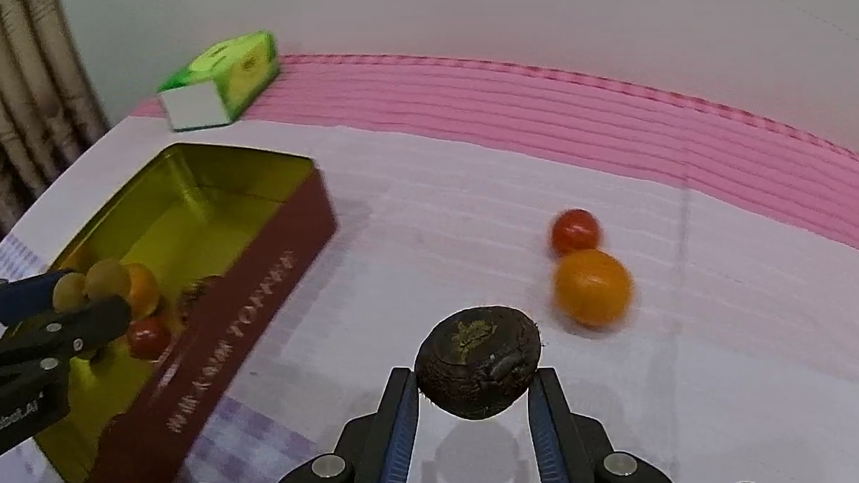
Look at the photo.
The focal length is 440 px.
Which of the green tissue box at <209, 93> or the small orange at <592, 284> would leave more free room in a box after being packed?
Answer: The small orange.
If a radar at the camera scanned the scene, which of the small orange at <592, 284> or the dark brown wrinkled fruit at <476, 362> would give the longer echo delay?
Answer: The small orange.
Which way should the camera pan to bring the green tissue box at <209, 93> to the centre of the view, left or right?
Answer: Left.
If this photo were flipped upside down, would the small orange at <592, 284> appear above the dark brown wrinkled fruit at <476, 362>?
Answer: No.
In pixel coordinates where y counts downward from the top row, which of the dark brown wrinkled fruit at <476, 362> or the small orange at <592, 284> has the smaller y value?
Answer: The small orange.
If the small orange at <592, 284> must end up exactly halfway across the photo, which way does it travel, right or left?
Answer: Left.
